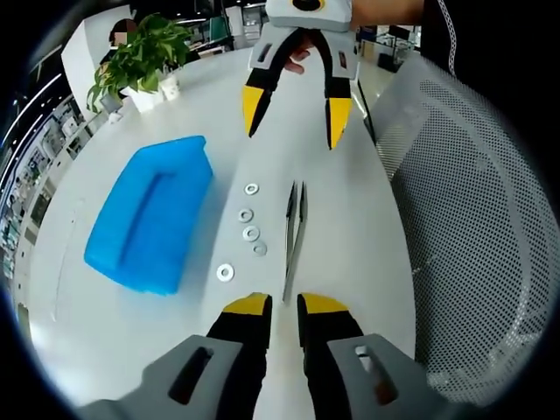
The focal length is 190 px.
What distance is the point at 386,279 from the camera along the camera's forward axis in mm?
135

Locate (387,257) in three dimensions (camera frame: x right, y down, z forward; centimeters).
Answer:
(9.4, 4.3, 14.5)

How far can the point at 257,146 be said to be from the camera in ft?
0.785

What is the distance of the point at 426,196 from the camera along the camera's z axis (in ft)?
0.560

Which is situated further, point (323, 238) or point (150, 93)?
point (150, 93)

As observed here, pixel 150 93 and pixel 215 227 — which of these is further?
pixel 150 93

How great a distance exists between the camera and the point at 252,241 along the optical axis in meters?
0.164

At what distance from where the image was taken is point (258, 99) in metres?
0.143

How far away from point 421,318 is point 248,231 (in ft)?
0.652

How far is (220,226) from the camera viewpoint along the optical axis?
6.89 inches

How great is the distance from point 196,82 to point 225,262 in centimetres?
69.2

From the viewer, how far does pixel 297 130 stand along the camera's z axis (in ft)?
0.839

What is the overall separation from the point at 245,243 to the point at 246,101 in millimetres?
131

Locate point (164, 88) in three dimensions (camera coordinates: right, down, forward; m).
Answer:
(-0.379, -0.388, 0.397)

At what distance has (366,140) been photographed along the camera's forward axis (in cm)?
23.8

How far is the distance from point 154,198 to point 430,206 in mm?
340

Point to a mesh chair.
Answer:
(472, 218)
